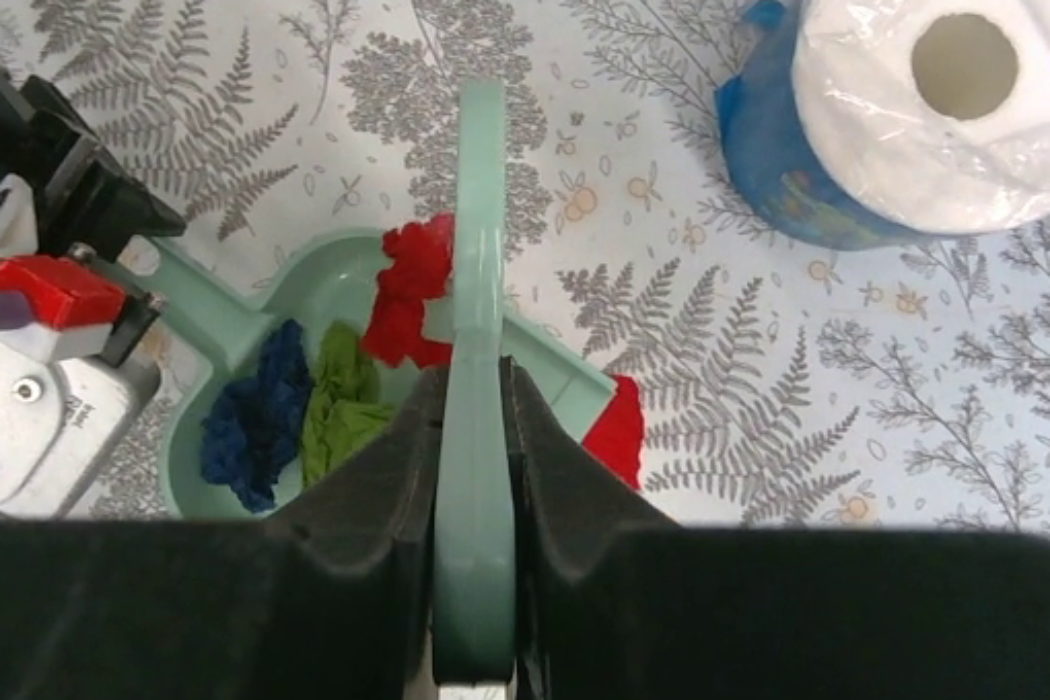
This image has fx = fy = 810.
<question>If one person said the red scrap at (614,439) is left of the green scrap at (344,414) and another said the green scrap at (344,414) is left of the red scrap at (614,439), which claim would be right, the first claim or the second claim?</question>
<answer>The second claim.</answer>
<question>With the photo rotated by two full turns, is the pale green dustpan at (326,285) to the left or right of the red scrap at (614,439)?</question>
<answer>Left.</answer>
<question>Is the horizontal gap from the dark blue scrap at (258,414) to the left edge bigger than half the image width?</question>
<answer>No.</answer>
